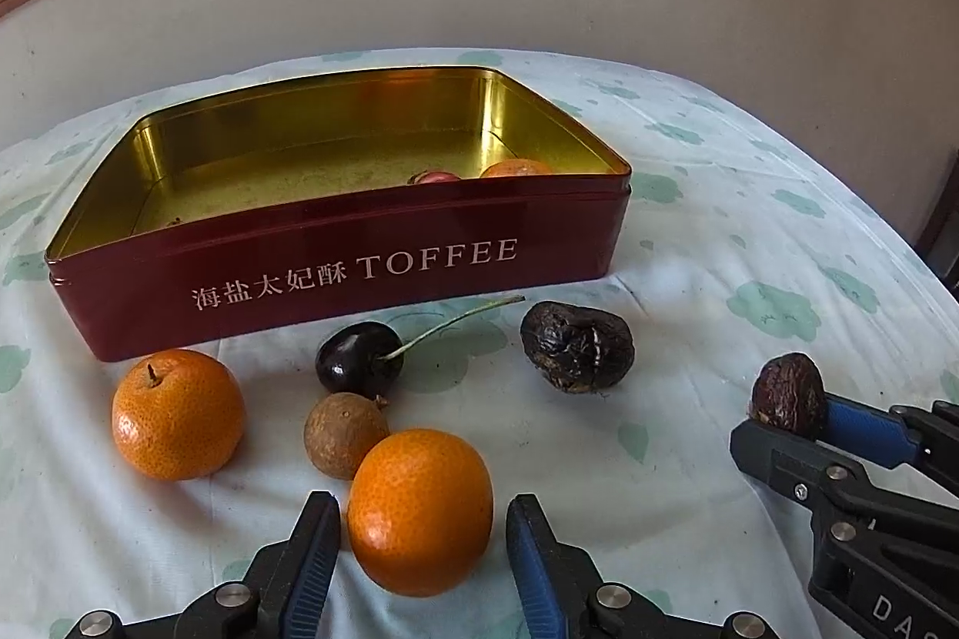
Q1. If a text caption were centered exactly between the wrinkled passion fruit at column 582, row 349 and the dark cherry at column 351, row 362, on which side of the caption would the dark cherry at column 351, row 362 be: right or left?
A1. left

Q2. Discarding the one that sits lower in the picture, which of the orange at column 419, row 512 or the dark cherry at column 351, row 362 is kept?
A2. the dark cherry

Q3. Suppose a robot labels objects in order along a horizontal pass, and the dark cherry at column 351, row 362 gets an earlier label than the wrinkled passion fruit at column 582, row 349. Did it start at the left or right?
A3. left

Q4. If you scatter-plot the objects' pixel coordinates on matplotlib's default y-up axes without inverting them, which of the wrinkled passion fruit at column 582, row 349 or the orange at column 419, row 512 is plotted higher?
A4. the orange

